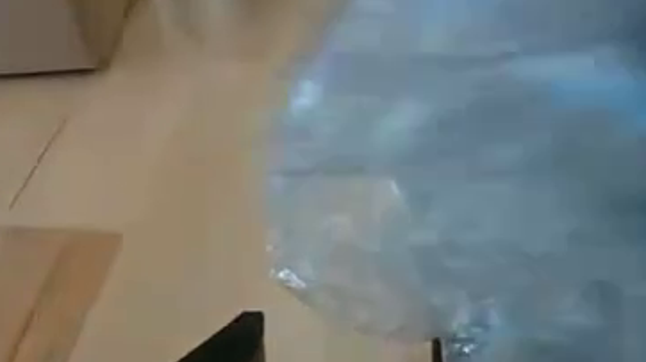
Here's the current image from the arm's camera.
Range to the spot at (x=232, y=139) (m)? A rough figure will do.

I'd say 0.21 m.

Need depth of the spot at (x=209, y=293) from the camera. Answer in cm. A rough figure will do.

It's roughly 16 cm from the lens.

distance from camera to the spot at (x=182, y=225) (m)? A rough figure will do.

Approximately 0.18 m.

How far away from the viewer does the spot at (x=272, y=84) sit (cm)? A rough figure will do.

Estimated at 24 cm.

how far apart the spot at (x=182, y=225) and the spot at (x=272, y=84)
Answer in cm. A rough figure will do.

8 cm

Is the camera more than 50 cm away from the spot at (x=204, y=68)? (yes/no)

no

